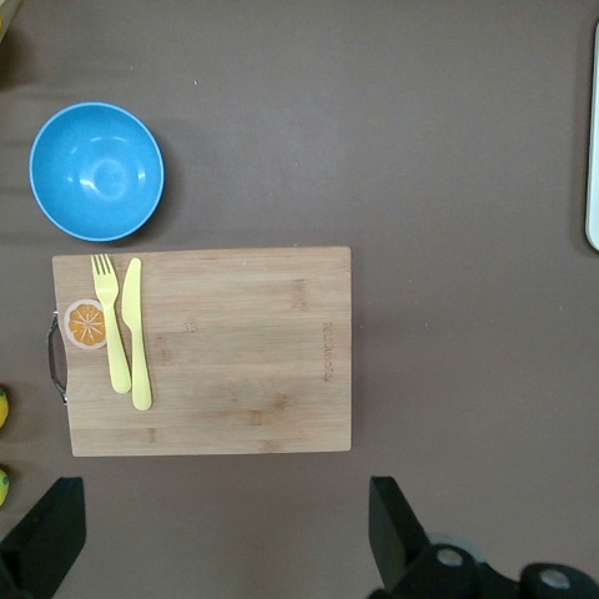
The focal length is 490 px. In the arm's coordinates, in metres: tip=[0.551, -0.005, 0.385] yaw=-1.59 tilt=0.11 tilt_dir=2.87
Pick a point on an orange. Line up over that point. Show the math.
Orange: pixel (84, 318)
Spot straight below the gripper: (258, 295)
Offset right in the picture ≈ -0.195 m
Offset up in the picture ≈ -0.022 m
Picture right, in the arm's axes = (cos(yaw), sin(yaw)) = (cos(-1.59), sin(-1.59)) = (-0.019, -1.000)
Picture up, in the arm's axes = (-sin(yaw), cos(yaw)) = (1.000, -0.019)
Move = offset right × picture right + offset up × picture up = -0.195 × (-0.019, -1.000) + (-0.022) × (1.000, -0.019) = (-0.018, 0.195) m
New position = tip + move = (0.551, -0.005) + (-0.018, 0.195) = (0.533, 0.190) m
Length of the move = √((-0.018)² + 0.195²) = 0.196 m
Lined up before the move (within 0.02 m)? 0.196 ≥ 0.02, so no
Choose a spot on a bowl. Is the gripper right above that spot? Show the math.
Bowl: pixel (95, 156)
Spot straight below the gripper: (258, 295)
Offset right in the picture ≈ -0.169 m
Offset up in the picture ≈ 0.152 m
Picture right, in the arm's axes = (cos(yaw), sin(yaw)) = (cos(-1.59), sin(-1.59)) = (-0.019, -1.000)
Picture up, in the arm's axes = (-sin(yaw), cos(yaw)) = (1.000, -0.019)
Move = offset right × picture right + offset up × picture up = -0.169 × (-0.019, -1.000) + 0.152 × (1.000, -0.019) = (0.155, 0.166) m
New position = tip + move = (0.551, -0.005) + (0.155, 0.166) = (0.706, 0.161) m
Length of the move = √(0.155² + 0.166²) = 0.227 m
Lined up (within 0.02 m)? 0.227 ≥ 0.02, so no
